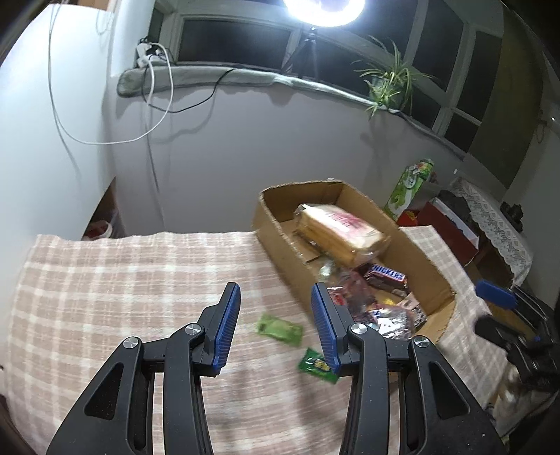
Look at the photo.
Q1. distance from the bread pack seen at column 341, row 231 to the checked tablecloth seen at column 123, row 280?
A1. roughly 25.7 centimeters

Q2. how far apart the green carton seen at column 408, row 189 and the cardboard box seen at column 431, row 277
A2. About 69.7 centimeters, straight-line.

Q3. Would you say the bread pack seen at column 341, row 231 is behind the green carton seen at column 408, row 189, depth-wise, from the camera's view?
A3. no

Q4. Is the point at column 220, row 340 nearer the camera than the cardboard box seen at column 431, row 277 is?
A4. yes

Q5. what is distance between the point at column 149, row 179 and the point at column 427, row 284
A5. They're about 71.5 centimeters apart.

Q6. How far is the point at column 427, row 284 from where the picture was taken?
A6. It's 23.5 centimeters away.

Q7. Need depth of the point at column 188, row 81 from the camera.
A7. Maybe 40.1 centimeters.

